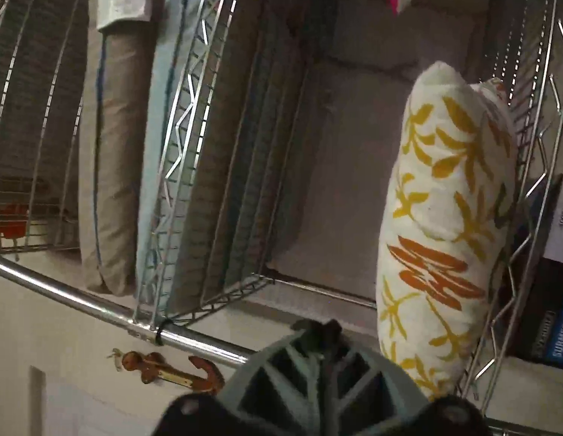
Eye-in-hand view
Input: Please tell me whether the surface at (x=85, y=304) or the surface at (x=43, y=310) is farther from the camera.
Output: The surface at (x=43, y=310).
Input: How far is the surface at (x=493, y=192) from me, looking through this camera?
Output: Approximately 241 millimetres.
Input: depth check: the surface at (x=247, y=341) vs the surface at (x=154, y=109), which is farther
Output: The surface at (x=247, y=341).
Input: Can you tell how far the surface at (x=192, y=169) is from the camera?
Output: Approximately 458 millimetres.
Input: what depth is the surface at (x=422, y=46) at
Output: Approximately 886 millimetres.
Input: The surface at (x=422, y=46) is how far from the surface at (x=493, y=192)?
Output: Approximately 794 millimetres.
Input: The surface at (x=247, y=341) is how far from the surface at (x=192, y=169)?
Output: Approximately 614 millimetres.
